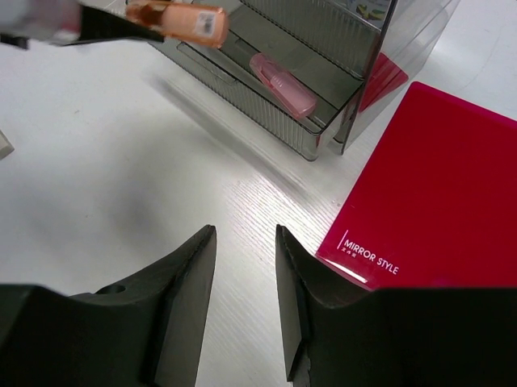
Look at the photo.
To make space for a caption beside the pink marker near (296, 98), away from the red notebook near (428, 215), should the image be padded on the left or right edge?
left
If this camera image were flipped horizontally twice, which side of the red notebook would the orange marker near (202, 24) be on: left or right?
left
In a horizontally mirrored copy of this shot, the pink marker near (296, 98) sits on which side of the orange marker near (202, 24), left or right?
left
